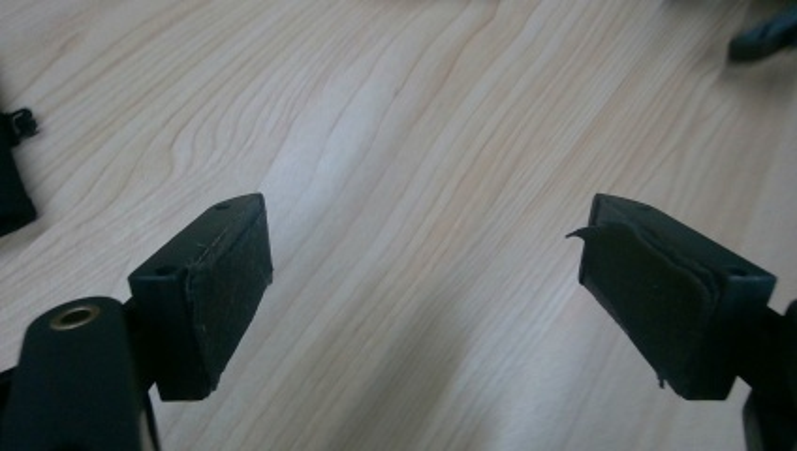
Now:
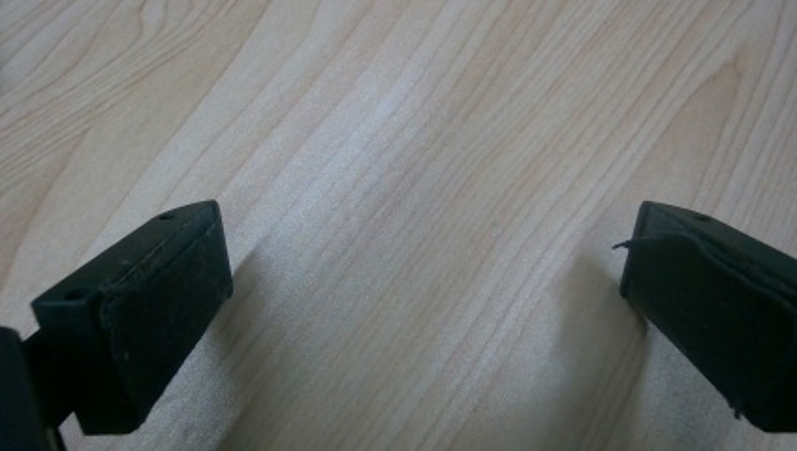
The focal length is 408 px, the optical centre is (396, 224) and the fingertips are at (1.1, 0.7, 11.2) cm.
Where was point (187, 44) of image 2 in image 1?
[211, 183]
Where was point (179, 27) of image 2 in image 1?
[204, 166]
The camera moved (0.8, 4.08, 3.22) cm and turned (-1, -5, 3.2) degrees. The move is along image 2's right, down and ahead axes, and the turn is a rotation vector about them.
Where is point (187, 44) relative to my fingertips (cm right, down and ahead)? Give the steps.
In image 1: (211, 183)
Lens distortion: small
Without the rotation = (211, 183) rotated by (1, 5, -3.2) degrees = (250, 186)
Shift in y = 186 - 44 = 142 px
Pixels from centre = 186 - 224 = -38 px
Depth = (focal length · move down - pixels from centre · move ahead) / shift = (408 · 4.08 - (-38) · 3.22) / 142 = (1664.64 - (-122.36)) / 142 = 1787 / 142 = 12.6 cm
Right of the camera = (x - centre x) · depth / focal length = (187 - 396) · 12.6 / 408 = -6.5 cm
Down from the camera = (y - centre y) · depth / focal length = (44 - 224) · 12.6 / 408 = -5.6 cm
From the fingertips = (right, down, depth) - fingertips = (-6.5, -5.6, 12.6) - (1.1, 0.7, 11.2) = (-7.6, -6.3, 1.4) cm
Between the fingers? no
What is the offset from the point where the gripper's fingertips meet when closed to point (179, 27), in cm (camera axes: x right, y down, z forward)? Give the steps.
In image 1: (204, 166)
Lens distortion: small
Without the rotation = (204, 166) rotated by (1, 5, -3.2) degrees = (242, 170)
Shift in y = 170 - 27 = 143 px
Pixels from centre = 170 - 224 = -54 px
Depth = (focal length · move down - pixels from centre · move ahead) / shift = (408 · 4.08 - (-54) · 3.22) / 143 = (1664.64 - (-173.88)) / 143 = 1838.52 / 143 = 12.9 cm
Right of the camera ≈ -7.0 cm
Down from the camera ≈ -6.3 cm
From the fingertips = (right, down, depth) - fingertips = (-7.0, -6.3, 12.9) - (1.1, 0.7, 11.2) = (-8.1, -7.0, 1.7) cm
Between the fingers? no
